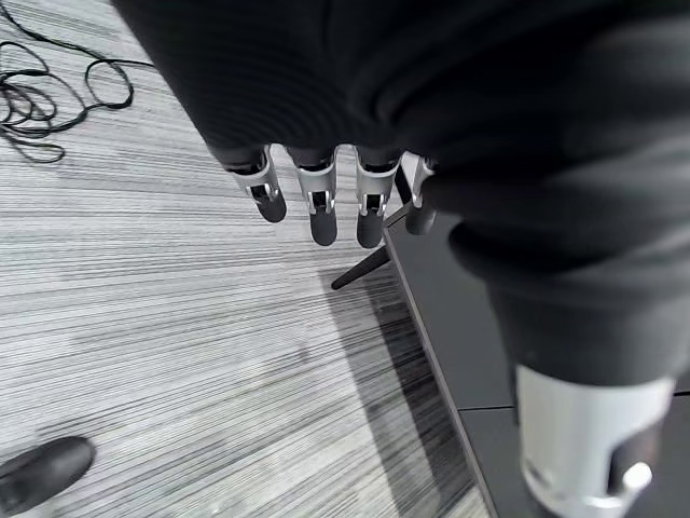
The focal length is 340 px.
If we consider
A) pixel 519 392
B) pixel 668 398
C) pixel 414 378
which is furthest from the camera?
pixel 414 378

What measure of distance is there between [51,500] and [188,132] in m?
0.674

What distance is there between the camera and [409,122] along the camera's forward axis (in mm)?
62

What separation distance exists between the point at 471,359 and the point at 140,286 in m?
0.572

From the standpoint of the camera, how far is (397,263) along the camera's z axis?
65.5 centimetres

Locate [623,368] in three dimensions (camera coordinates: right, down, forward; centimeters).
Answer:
(5.0, 1.7, 6.2)

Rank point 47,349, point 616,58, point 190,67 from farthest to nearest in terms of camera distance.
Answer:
point 47,349 → point 190,67 → point 616,58

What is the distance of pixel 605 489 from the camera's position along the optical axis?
0.255 ft

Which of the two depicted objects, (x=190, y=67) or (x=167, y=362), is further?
(x=167, y=362)

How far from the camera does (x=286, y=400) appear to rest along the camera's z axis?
65.4 cm

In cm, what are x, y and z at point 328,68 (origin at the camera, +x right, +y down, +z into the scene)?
(-0.4, -3.6, 5.8)

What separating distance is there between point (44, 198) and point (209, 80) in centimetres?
66.7

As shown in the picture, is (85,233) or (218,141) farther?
(85,233)

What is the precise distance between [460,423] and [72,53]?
0.993 metres

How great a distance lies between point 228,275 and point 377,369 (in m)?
0.417

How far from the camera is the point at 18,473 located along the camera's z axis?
396 mm

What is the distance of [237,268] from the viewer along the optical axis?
2.260 feet

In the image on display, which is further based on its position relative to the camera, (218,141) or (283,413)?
(283,413)

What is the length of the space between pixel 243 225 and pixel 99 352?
35.0 cm

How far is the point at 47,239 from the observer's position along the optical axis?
0.520 metres

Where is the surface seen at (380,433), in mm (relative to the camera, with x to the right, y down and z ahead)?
(63, 354, 764)

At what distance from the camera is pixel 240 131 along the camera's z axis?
8.0 centimetres

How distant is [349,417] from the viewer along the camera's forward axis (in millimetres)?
729
